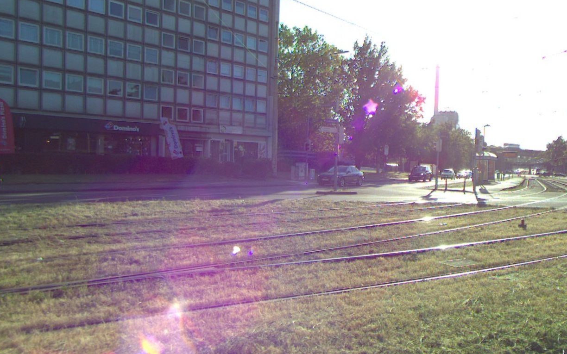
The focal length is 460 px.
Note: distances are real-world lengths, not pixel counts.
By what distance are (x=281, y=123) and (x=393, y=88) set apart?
15.5 metres

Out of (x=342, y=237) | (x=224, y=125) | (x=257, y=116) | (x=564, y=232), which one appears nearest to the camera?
(x=342, y=237)

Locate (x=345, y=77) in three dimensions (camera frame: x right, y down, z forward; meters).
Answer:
(7.86, -12.06, 56.81)

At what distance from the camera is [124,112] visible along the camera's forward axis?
37.0 metres

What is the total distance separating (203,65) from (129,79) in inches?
270

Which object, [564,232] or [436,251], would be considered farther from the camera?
[564,232]

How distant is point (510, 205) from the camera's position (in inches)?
614

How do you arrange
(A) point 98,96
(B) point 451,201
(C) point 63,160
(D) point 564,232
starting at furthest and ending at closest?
(A) point 98,96, (C) point 63,160, (B) point 451,201, (D) point 564,232

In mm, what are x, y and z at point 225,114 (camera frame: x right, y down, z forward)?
(-5367, -5616, 43311)

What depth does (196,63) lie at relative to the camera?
41.0 meters

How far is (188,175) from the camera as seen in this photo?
29220 millimetres

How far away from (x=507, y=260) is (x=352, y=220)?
4.36m

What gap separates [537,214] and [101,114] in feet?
104

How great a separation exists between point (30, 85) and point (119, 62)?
21.4ft

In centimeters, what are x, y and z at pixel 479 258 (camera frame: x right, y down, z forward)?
(303, 122, 686)

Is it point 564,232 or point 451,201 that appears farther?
point 451,201

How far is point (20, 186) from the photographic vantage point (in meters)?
20.2

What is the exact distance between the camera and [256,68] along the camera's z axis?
45674 millimetres

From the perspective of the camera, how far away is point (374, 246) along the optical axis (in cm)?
788

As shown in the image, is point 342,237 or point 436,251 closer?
point 436,251

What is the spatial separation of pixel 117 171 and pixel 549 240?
80.3ft

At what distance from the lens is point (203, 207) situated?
1256 cm

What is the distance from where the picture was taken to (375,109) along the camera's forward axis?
56.3 m
